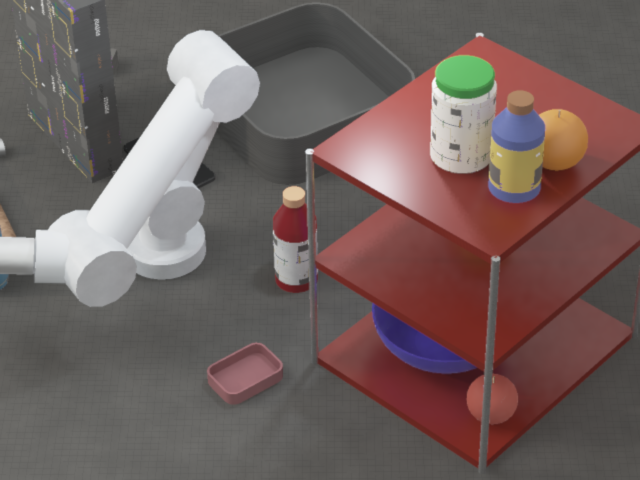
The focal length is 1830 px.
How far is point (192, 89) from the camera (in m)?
2.446
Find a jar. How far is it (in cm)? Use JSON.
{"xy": [462, 114], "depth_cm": 212.1}
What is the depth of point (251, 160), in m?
2.766
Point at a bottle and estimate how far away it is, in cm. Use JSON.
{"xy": [517, 150], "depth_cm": 209.4}
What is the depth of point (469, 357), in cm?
220.9
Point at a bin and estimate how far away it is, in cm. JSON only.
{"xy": [306, 85], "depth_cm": 292.4}
